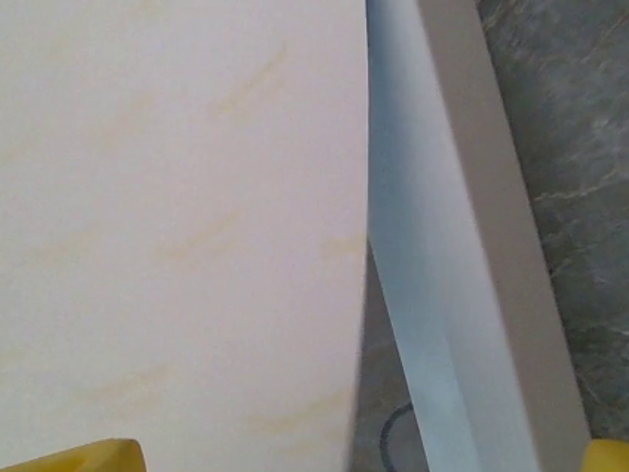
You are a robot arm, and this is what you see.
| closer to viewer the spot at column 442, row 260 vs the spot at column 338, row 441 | The spot at column 442, row 260. |
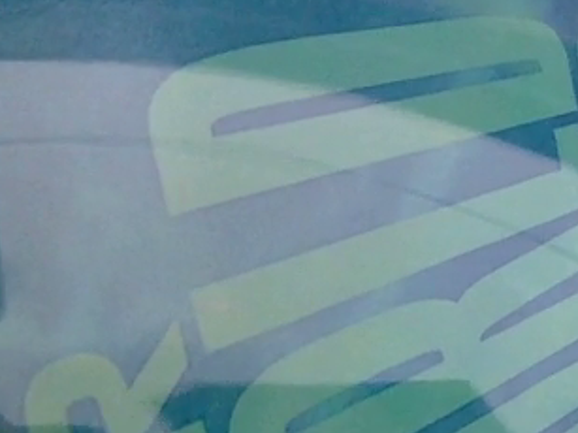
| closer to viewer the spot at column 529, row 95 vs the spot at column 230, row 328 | The spot at column 230, row 328. |
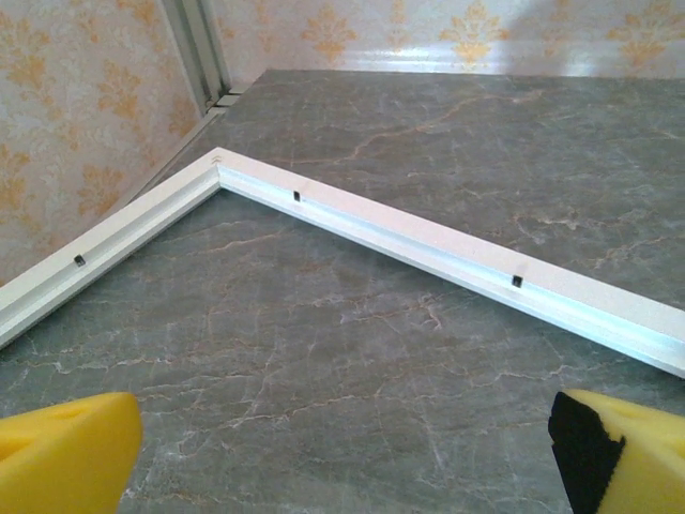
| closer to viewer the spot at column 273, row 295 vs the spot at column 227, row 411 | The spot at column 227, row 411. |
